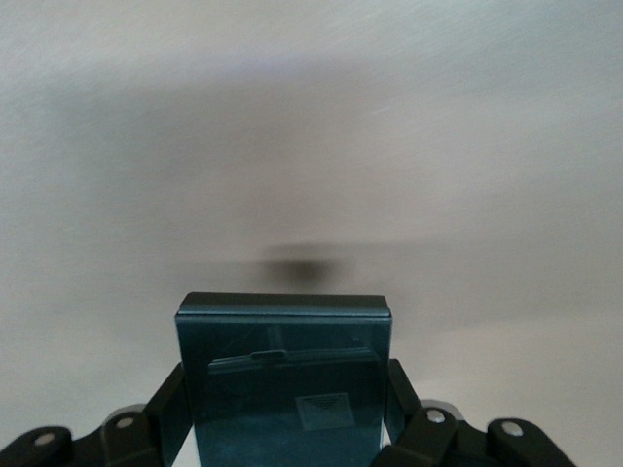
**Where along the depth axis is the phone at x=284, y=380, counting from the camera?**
Approximately 133 mm.

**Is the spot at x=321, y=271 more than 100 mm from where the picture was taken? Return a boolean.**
true

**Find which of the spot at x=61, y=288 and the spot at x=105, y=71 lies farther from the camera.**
Probably the spot at x=61, y=288.

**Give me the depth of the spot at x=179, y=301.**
The depth is 186 mm.

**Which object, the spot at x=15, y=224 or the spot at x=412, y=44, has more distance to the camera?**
The spot at x=15, y=224, I'd say.

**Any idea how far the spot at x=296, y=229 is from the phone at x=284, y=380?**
I get 66 mm.

